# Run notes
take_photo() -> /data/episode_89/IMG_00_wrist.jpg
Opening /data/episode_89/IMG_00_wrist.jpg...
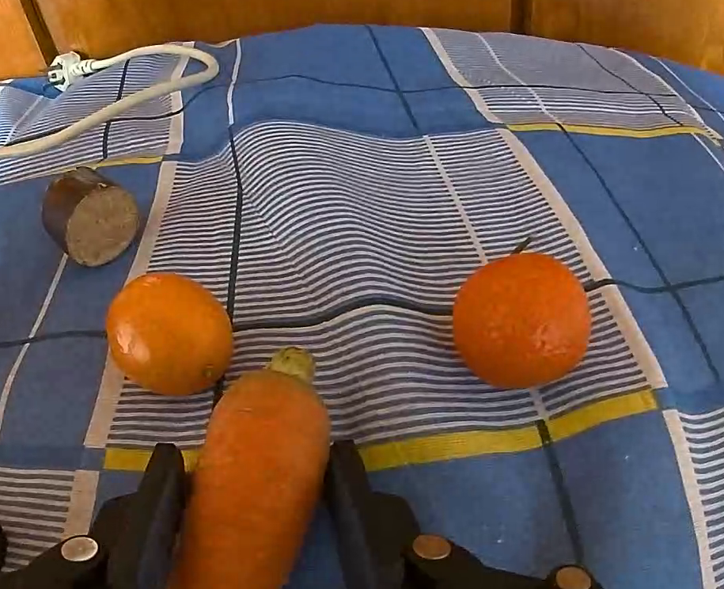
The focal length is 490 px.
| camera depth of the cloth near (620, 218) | 0.19 m |
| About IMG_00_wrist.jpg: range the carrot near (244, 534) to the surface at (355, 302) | 0.08 m |
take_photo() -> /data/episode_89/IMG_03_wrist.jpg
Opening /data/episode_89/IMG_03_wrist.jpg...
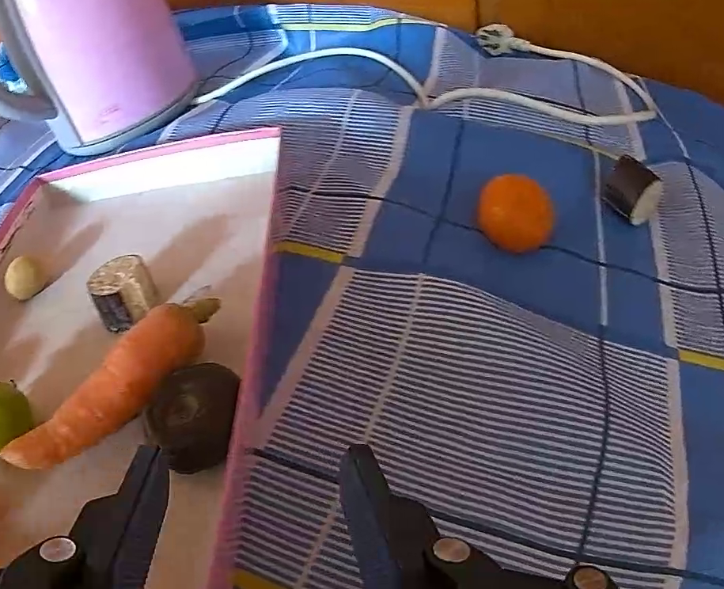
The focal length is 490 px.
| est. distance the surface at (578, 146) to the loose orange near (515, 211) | 0.12 m |
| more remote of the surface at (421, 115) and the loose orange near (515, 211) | the surface at (421, 115) |
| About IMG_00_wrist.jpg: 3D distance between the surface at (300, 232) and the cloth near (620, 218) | 0.14 m |
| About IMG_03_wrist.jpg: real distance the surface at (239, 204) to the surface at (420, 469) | 0.18 m |
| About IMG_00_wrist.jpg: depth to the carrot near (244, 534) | 0.09 m |
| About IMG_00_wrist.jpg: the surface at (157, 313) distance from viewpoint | 0.12 m |
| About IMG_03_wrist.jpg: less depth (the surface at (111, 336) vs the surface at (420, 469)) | the surface at (420, 469) |
